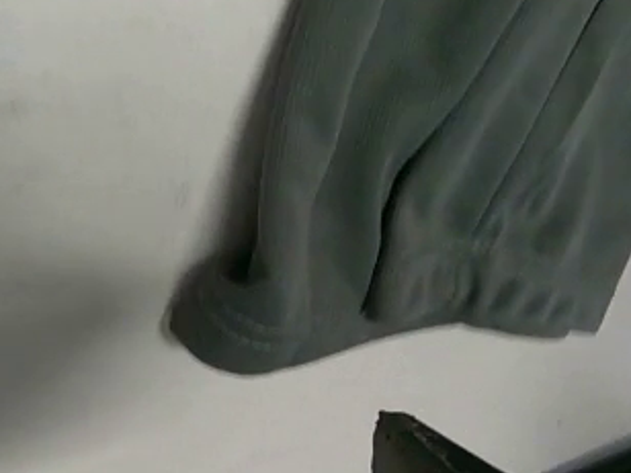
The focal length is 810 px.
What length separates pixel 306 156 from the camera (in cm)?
19.2

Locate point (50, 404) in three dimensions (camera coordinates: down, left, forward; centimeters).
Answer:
(4.3, 6.7, 19.6)

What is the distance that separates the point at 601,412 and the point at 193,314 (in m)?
0.32

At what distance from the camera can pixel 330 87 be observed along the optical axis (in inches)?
7.42

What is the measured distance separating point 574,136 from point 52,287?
0.545 ft

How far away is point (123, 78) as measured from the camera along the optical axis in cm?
16.3

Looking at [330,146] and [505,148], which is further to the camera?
[505,148]

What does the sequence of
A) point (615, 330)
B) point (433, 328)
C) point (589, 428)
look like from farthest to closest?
1. point (589, 428)
2. point (615, 330)
3. point (433, 328)

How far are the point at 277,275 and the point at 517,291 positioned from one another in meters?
0.11

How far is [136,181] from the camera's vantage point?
0.582 ft

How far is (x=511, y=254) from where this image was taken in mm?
273

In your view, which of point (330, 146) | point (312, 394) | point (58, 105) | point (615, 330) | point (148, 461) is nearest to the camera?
point (58, 105)

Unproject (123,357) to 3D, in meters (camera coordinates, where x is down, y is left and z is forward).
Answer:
(0.031, 0.050, 0.204)

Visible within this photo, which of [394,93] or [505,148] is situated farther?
[505,148]

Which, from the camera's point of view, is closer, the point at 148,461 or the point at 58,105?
the point at 58,105

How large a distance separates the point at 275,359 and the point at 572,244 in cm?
12.4

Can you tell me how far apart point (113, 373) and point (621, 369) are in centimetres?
31.0

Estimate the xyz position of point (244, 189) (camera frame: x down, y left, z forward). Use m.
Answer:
(-0.011, 0.018, 0.200)

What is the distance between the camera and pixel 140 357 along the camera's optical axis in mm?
208

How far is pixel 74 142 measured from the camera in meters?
0.16

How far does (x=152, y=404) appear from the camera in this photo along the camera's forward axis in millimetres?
221

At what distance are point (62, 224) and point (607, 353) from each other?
1.020 ft

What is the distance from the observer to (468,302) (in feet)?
0.88
